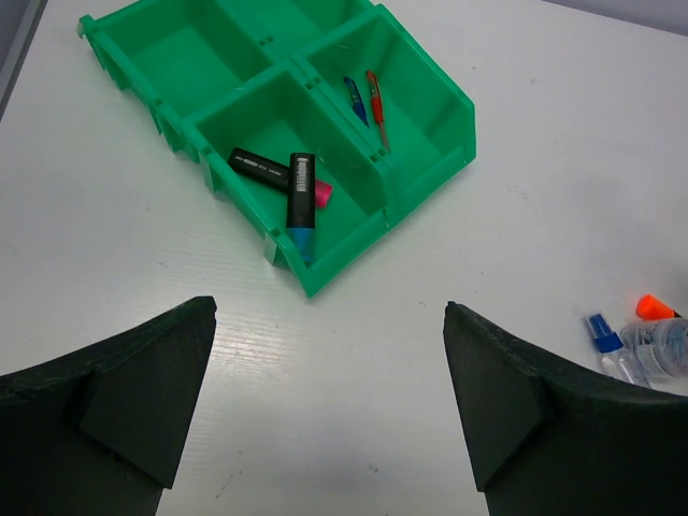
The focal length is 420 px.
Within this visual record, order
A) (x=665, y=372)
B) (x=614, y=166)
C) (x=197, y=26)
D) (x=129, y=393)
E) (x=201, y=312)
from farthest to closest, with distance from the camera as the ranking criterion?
(x=614, y=166) > (x=197, y=26) > (x=665, y=372) > (x=201, y=312) > (x=129, y=393)

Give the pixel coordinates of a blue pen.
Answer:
(355, 99)

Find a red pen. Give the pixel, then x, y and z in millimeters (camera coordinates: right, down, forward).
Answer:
(375,102), at (35, -178, 470)

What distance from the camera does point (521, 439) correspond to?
0.273 feet

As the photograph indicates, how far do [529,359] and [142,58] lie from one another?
494mm

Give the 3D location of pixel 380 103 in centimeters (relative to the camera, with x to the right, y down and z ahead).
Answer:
(4.0, -17.7, 47.1)

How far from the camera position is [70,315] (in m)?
0.366

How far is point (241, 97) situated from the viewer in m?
0.365

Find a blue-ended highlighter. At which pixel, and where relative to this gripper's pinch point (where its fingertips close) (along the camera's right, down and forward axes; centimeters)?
(299, 205), offset (-3.6, -7.0, 25.2)

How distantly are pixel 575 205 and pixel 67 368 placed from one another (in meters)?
0.537

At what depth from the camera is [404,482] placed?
377mm

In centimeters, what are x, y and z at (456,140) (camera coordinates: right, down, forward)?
(12.0, -13.0, 44.9)

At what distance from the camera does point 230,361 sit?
0.379 metres

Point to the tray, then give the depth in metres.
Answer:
(188, 55), 0.454 metres

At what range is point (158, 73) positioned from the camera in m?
0.442

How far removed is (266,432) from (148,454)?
286 mm

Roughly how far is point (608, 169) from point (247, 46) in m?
0.449

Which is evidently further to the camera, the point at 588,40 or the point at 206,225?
the point at 588,40

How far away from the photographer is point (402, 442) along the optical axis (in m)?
0.386

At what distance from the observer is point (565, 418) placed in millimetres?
67

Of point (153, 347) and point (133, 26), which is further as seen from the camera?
point (133, 26)
